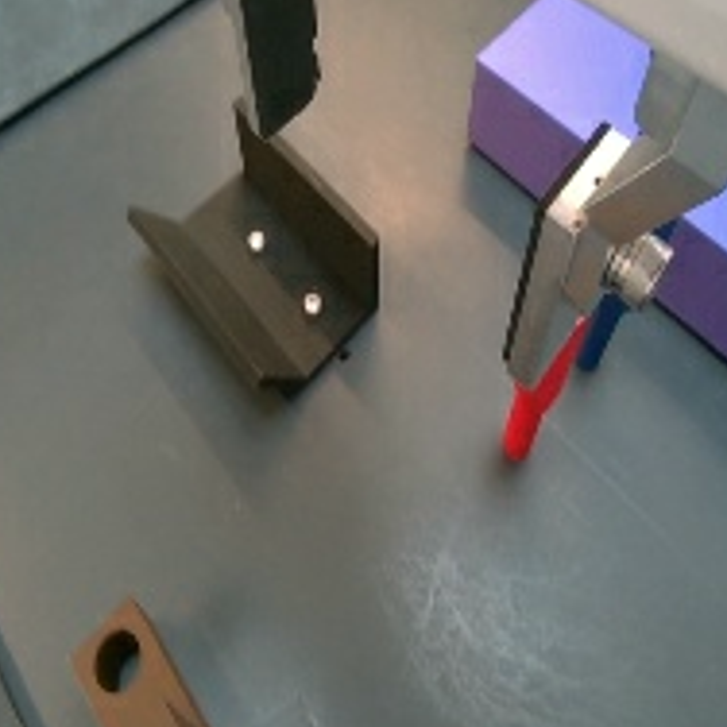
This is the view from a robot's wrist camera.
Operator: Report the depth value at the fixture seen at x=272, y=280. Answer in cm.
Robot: about 36 cm
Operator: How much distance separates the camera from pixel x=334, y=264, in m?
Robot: about 0.36 m
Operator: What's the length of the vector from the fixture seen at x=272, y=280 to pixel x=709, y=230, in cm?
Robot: about 24 cm
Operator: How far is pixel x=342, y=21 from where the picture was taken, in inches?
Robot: about 18 in
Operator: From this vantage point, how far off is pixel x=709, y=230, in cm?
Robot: about 31 cm
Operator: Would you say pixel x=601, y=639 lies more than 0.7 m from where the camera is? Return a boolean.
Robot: false
